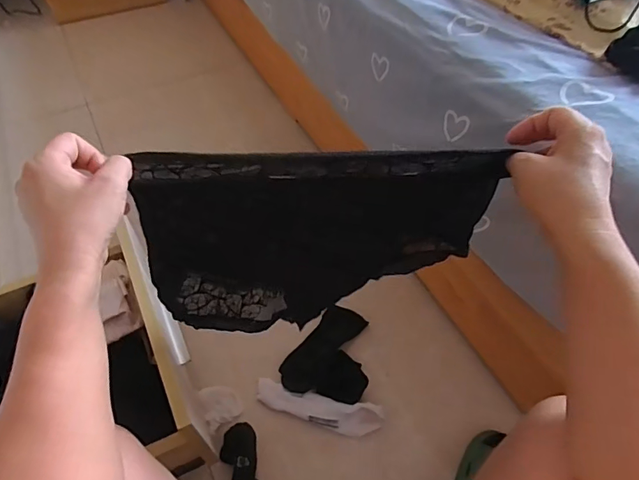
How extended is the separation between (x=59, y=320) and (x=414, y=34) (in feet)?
1.941

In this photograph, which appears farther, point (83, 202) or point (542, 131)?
point (542, 131)

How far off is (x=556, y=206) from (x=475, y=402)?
531 mm

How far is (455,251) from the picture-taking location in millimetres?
472

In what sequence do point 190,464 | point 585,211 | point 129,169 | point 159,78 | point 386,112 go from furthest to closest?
point 159,78 > point 386,112 > point 190,464 > point 129,169 > point 585,211

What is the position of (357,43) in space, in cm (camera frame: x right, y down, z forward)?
(6.4, -33.4, 76.5)

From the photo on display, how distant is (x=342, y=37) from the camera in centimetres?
80.4

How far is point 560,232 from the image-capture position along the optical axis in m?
0.315

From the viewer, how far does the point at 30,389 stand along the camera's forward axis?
26.2cm

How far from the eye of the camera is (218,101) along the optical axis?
1.478 meters

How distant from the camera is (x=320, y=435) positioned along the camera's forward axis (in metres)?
0.736

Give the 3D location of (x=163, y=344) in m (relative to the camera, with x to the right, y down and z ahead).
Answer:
(-0.186, 0.124, 0.513)

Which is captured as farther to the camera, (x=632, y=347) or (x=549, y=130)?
(x=549, y=130)

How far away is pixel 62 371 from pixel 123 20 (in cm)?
176.3

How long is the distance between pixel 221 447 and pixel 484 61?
69.1cm

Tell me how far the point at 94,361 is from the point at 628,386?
1.125 ft

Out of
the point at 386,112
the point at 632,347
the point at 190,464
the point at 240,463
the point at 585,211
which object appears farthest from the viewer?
the point at 386,112

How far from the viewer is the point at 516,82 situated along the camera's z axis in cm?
54.7

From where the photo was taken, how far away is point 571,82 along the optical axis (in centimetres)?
52.7

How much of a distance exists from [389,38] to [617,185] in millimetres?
399

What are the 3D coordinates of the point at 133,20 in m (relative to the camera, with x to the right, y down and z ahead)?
(-0.704, -0.830, 1.663)

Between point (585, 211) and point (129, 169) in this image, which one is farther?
point (129, 169)

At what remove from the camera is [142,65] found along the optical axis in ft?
5.027
